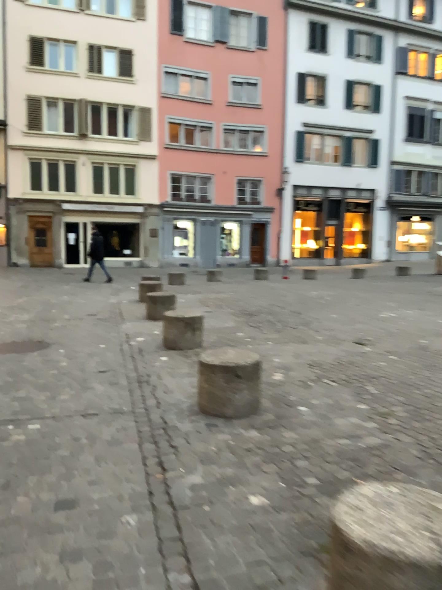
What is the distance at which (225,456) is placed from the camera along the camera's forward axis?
3014mm

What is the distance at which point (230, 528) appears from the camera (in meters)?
2.27

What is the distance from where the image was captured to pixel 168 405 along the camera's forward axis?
3941 millimetres

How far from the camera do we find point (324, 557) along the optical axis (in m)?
2.05

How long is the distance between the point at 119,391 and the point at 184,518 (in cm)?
205

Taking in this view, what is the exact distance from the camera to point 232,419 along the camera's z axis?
361cm

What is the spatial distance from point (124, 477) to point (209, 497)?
522 millimetres

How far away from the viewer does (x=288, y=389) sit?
4.33m

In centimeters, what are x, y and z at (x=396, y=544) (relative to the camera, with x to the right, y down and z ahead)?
(52, 75, 145)

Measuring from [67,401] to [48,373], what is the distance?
0.86 meters

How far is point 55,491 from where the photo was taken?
257cm

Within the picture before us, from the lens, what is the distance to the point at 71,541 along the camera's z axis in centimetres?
214

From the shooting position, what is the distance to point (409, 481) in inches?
105

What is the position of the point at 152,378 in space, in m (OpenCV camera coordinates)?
(-0.65, 0.85, 4.70)

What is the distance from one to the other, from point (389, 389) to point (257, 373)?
1327 millimetres

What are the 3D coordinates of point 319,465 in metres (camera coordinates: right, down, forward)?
(0.58, 1.03, 2.88)
